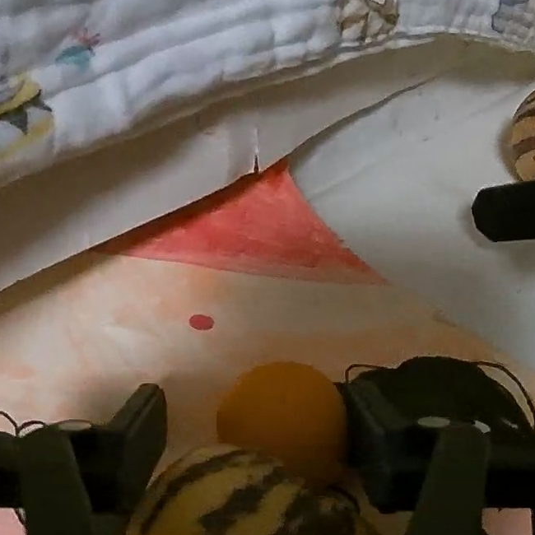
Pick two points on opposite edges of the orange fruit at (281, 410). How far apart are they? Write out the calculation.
Physical span: about 3.0 cm
Edge pixels: (231, 389), (345, 439)
Span in pixels = sqrt((345 - 231)^2 + (439 - 389)^2) = 124 px
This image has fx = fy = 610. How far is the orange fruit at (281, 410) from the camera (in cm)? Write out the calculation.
Depth = focal length * physical span / span in pixels = 610 * 3.0 / 124 = 14.8 cm
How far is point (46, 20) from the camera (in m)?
0.120
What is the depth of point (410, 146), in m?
0.263
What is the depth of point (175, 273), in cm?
20.1
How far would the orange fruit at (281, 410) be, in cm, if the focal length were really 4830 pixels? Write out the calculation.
Depth = focal length * physical span / span in pixels = 4830 * 3.0 / 124 = 116.9 cm
